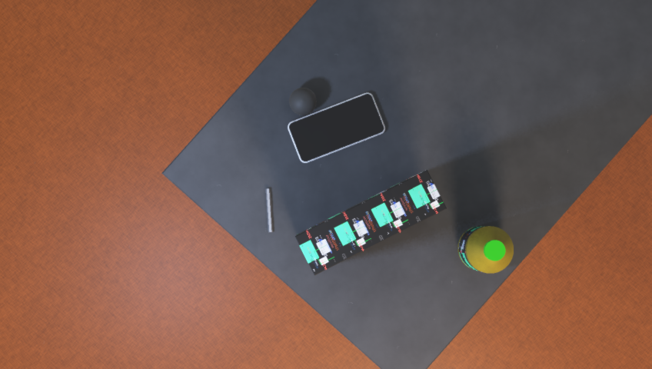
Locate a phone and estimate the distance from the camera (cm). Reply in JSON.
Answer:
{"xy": [336, 127], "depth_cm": 199.5}

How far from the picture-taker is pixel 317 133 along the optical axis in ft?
6.544

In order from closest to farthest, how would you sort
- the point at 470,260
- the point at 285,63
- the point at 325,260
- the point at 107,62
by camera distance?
the point at 325,260 → the point at 470,260 → the point at 285,63 → the point at 107,62

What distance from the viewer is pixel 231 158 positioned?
2.000m

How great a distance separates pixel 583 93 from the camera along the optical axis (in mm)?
2010

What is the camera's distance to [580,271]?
293.4 centimetres

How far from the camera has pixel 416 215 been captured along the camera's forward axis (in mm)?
1720

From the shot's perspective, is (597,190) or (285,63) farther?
(597,190)

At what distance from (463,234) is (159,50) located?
1184mm

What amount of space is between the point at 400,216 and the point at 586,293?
1.327 metres

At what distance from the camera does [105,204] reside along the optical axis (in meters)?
2.924

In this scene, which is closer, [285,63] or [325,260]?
[325,260]

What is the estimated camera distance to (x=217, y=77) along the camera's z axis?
2936 millimetres

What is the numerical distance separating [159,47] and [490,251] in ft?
4.352

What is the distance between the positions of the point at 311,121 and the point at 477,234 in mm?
321

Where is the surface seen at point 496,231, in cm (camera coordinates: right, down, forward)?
(25.0, 6.9, 187.8)

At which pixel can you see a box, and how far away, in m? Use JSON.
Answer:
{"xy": [370, 222], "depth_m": 1.719}

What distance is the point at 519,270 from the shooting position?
115.44 inches

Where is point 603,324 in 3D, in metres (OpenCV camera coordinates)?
(0.637, 0.322, 2.931)
